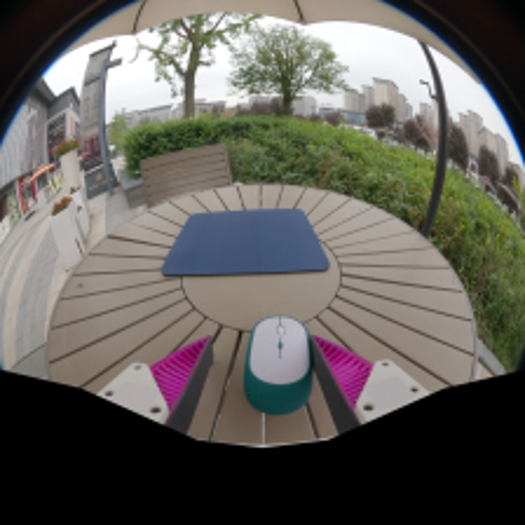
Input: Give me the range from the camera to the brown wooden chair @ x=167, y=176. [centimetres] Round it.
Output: Somewhere near 88cm.
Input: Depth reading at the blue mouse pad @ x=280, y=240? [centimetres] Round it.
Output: About 35cm from the camera.
